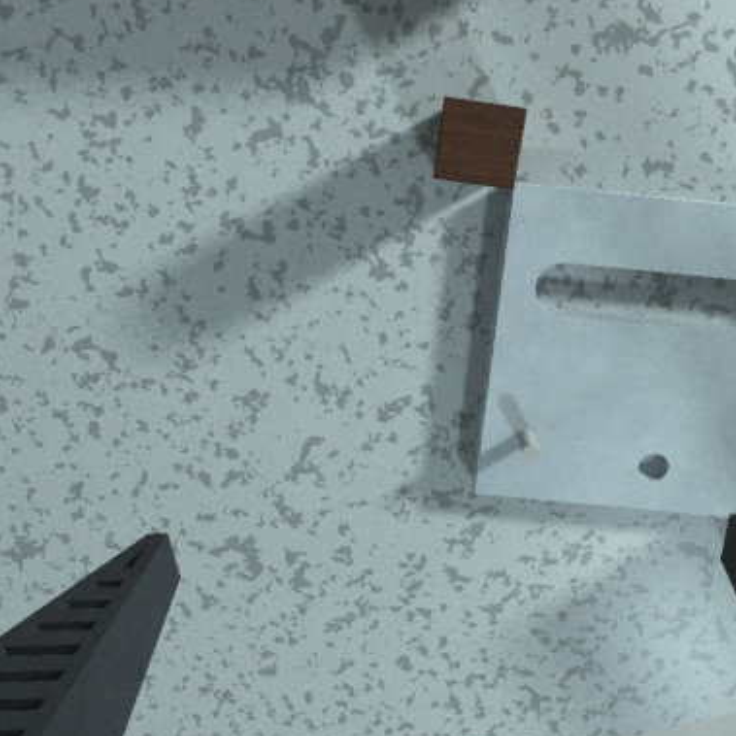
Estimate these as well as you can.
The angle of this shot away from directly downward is 20°.
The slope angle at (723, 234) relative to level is 0°.
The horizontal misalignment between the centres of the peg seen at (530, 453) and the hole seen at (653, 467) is 7 centimetres.
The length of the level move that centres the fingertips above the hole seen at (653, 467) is 14 centimetres.
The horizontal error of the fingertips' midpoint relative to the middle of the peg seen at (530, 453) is 8 centimetres.
